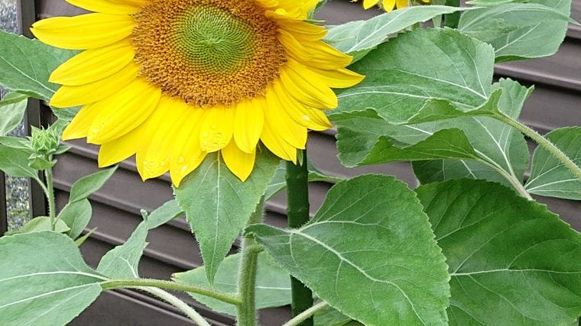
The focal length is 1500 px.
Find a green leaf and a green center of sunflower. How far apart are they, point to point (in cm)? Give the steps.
Green leaf: at (371, 259), depth ≈ 116.7 cm
Green center of sunflower: at (206, 43), depth ≈ 116.2 cm
Gap across the image ≈ 21.1 cm
Depth gap = 116.7 - 116.2 = 0.5 cm
Total distance = sqrt(gap across the image^2 + depth gap^2) = sqrt(21.1^2 + 0.5^2) = 21.1 cm
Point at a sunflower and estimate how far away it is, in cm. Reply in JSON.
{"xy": [189, 50], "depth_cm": 116.7}
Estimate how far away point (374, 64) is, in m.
1.225
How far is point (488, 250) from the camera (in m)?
1.275
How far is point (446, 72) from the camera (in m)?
1.233
